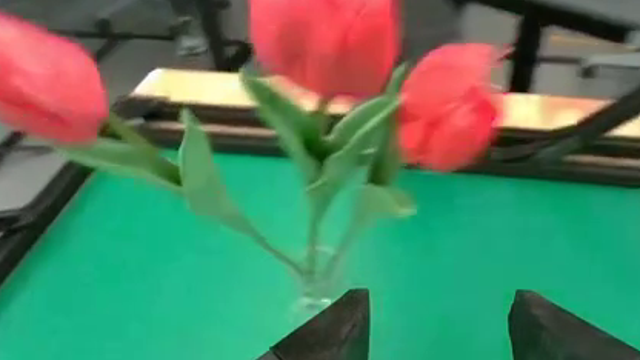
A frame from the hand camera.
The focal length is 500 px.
Relative to the gripper's current aim, how far over and up or down is the pink-red blooms seen at (323,14) in cm?
left 3.0 cm, then up 6.3 cm
Question for the scene: gripper goes 2.9 cm ahead in its facing direction — is the pink-red blooms seen at (323,14) still beyond it? Return a boolean.
true
